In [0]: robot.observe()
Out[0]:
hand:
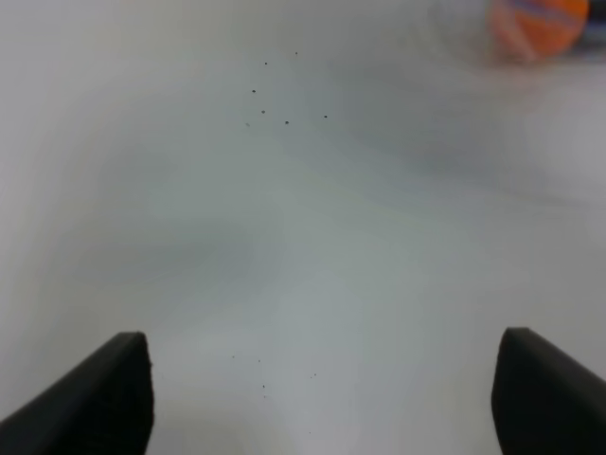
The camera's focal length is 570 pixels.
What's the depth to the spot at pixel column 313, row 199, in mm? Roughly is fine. Around 453 mm.
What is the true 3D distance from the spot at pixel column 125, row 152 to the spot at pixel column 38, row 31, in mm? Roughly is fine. Around 188 mm.
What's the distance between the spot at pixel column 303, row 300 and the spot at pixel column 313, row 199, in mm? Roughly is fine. Around 91 mm.
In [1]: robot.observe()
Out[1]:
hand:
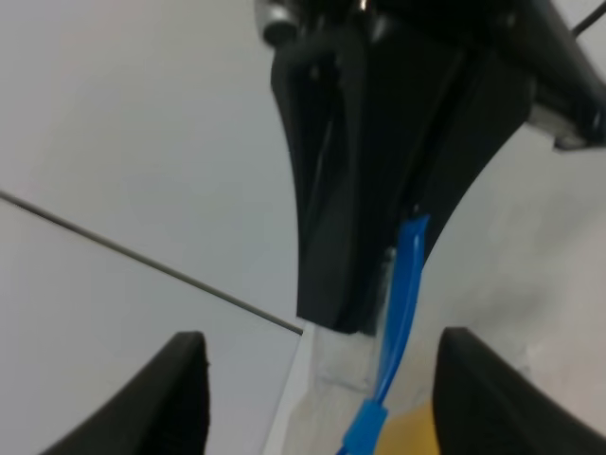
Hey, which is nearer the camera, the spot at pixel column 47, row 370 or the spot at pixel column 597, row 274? The spot at pixel column 597, row 274.
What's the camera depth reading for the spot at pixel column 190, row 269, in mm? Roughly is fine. Around 526 mm.
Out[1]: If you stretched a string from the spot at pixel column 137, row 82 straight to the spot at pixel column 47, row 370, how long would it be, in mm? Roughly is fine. Around 259 mm.
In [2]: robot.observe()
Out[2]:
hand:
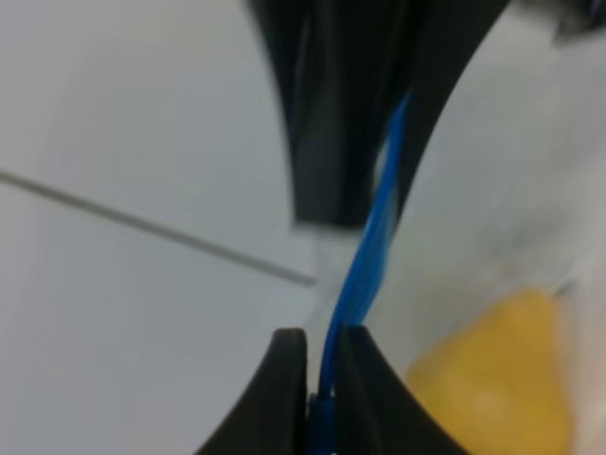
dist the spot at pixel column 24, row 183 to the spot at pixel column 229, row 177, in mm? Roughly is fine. Around 164 mm.
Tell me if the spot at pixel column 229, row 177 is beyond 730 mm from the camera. No.
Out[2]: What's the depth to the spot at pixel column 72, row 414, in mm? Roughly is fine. Around 462 mm.
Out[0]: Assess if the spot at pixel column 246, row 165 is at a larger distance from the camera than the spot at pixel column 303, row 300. Yes.
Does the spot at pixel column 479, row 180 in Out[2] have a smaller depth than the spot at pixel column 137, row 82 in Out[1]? Yes.
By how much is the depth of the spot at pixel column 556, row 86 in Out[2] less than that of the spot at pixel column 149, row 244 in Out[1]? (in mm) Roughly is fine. 134 mm.
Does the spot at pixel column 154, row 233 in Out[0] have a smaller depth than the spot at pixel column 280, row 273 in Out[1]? Yes.
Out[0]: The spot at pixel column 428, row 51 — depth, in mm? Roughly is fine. Around 549 mm.
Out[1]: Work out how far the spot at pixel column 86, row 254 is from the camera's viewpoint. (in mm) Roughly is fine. Around 500 mm.
